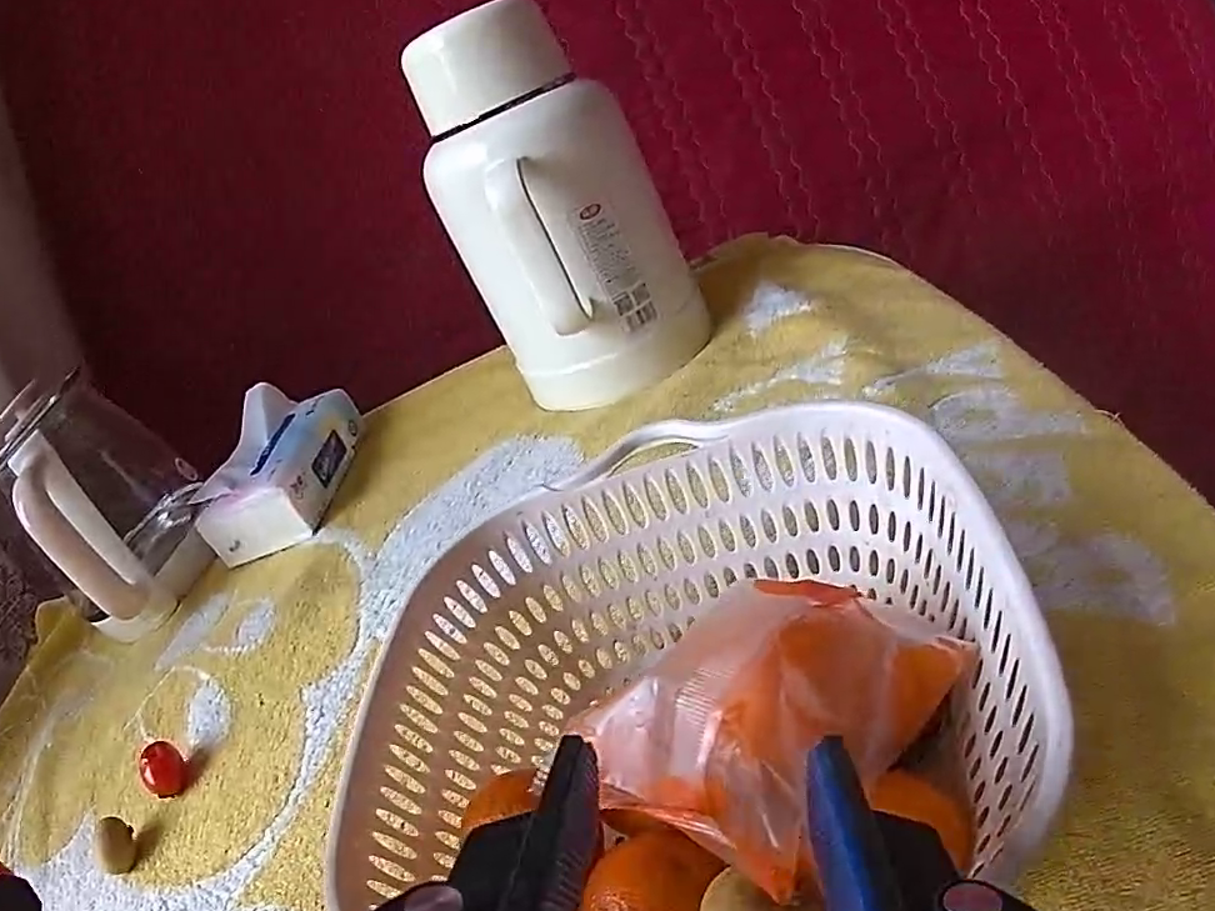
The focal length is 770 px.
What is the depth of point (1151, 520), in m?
0.24
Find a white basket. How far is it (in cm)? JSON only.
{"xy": [540, 614], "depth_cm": 25.4}
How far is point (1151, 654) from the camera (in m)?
0.20
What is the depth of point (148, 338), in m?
0.93
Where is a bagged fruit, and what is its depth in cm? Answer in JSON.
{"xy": [706, 744], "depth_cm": 15.0}
